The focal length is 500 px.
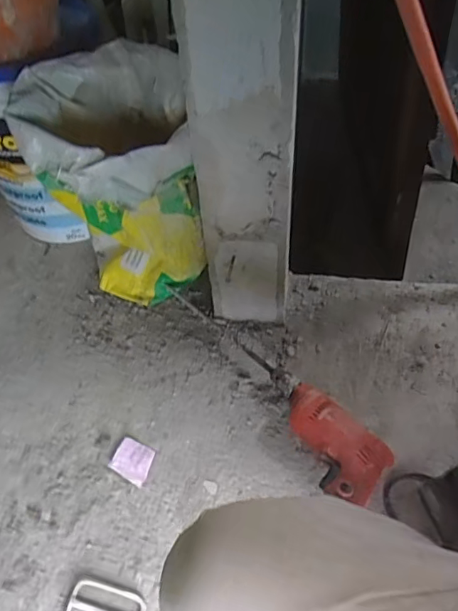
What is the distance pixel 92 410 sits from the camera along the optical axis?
822 millimetres

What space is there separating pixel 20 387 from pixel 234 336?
14.83 inches

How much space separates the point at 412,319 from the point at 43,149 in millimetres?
654

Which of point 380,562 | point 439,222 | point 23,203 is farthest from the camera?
point 439,222

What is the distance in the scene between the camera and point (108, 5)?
48.93 inches

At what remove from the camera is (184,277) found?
2.997ft

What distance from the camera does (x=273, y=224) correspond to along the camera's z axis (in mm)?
701

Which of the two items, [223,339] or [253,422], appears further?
[223,339]

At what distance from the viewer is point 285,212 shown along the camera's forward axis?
680 mm

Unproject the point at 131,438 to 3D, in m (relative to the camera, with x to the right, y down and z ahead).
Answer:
(-0.152, 0.206, 0.783)

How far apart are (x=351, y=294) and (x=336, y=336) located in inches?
3.96

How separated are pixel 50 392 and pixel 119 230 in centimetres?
29.9

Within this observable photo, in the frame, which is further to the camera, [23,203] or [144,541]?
[23,203]

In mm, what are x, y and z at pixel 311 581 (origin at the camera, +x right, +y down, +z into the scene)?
(48, 161, 296)

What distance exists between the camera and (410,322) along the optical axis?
0.881 metres

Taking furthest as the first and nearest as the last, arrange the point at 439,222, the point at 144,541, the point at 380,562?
the point at 439,222 > the point at 144,541 > the point at 380,562

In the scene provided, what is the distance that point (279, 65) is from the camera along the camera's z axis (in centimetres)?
51.4

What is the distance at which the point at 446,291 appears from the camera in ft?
2.997

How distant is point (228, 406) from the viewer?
81.1 cm

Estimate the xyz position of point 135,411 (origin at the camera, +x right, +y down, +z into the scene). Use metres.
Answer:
(-0.151, 0.171, 0.813)

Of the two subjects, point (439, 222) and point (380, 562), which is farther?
point (439, 222)

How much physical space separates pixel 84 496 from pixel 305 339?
426mm

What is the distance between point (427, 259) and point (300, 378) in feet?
1.868
